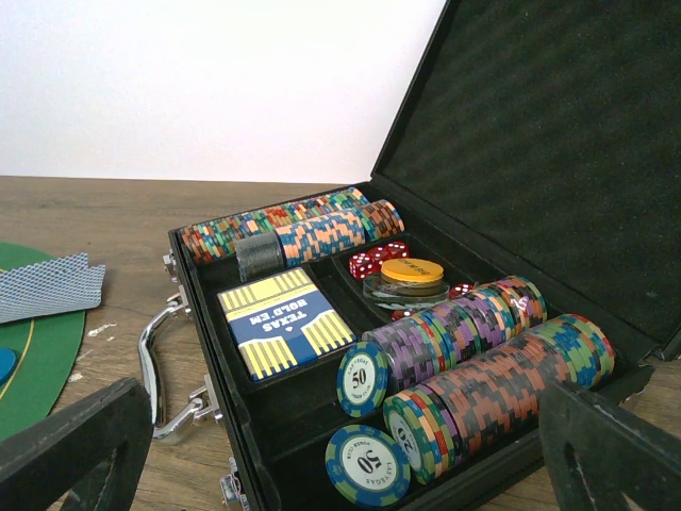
Compute the depth of the surface at <133, 212> in camera coordinates. [centimetres] Answer in JSON. Answer: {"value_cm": 48.4}
Compute the depth of the surface at <33, 124> in camera coordinates. [centimetres] Answer in JSON. Answer: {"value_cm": 56.9}
Compute the depth of the surface at <648, 333> in camera coordinates. [centimetres] Answer in JSON. Answer: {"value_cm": 22.5}
Compute the depth of the surface at <251, 242> in camera coordinates. [centimetres] Answer in JSON. Answer: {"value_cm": 32.1}
Compute the depth of the surface at <429, 322> in camera coordinates. [centimetres] Answer in JSON. Answer: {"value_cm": 23.1}
